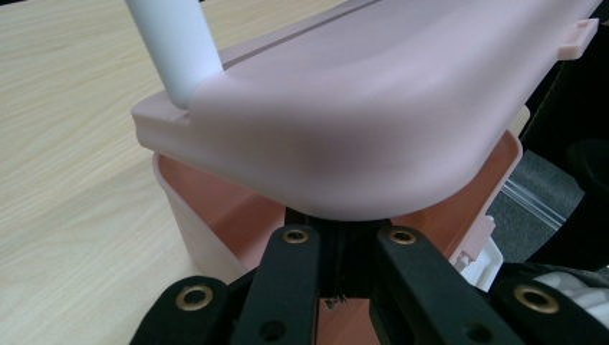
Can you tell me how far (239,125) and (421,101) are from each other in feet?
0.152

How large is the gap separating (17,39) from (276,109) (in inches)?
18.42

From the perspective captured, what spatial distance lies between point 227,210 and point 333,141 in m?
0.226

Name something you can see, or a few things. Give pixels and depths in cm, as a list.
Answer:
- lid (359, 108): 6.9 cm

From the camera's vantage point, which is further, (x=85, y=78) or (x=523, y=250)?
(x=523, y=250)

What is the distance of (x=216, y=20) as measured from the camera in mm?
467

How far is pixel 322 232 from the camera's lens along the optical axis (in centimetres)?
8.4

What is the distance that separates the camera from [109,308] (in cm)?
23.0

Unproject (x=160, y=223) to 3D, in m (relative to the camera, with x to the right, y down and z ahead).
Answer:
(-0.126, 0.046, 0.274)

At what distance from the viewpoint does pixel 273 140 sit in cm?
7.9

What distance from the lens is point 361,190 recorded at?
0.248ft

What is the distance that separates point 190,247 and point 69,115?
0.696 feet

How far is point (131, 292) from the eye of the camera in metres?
0.239

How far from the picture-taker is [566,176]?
4.384 ft

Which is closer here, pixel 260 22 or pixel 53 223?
pixel 53 223

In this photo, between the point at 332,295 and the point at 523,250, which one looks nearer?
the point at 332,295

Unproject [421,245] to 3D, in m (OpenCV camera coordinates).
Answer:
(0.027, 0.017, 0.071)

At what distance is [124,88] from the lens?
35.6 cm
